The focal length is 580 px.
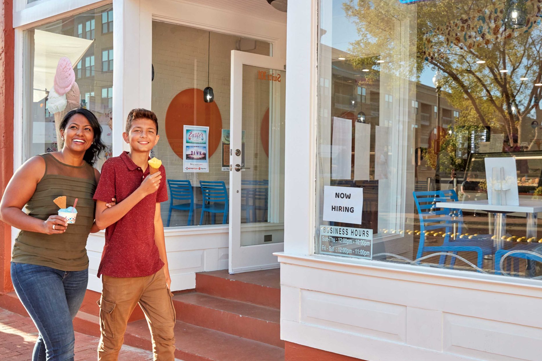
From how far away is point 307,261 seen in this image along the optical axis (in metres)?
3.82

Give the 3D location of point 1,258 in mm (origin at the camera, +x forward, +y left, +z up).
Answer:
(6477, 2991, -868)

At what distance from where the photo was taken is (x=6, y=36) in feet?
21.4

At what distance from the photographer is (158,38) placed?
225 inches

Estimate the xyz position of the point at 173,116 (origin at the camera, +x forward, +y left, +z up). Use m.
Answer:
(5.93, 0.98, 0.65)

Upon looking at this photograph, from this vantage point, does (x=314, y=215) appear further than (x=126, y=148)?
No

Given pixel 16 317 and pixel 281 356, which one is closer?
pixel 281 356

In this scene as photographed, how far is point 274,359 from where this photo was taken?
416 cm

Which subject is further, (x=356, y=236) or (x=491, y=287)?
(x=356, y=236)

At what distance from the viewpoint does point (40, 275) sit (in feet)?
9.31

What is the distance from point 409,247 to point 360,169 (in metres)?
0.63

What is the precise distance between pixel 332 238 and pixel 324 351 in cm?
73

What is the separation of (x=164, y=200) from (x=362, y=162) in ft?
4.92

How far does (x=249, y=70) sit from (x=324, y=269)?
2.93 meters

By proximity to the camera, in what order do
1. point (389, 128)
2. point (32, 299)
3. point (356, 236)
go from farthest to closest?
1. point (389, 128)
2. point (356, 236)
3. point (32, 299)

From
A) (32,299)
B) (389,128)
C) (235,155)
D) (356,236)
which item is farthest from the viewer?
(235,155)

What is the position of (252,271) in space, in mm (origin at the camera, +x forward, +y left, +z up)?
(5814, 185, -905)

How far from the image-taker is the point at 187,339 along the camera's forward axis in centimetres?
467

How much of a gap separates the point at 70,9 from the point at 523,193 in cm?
458

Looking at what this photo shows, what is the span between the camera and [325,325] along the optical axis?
12.3 ft

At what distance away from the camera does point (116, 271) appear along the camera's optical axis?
2975 mm

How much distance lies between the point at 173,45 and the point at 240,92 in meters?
0.82

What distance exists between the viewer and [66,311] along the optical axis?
2896 mm
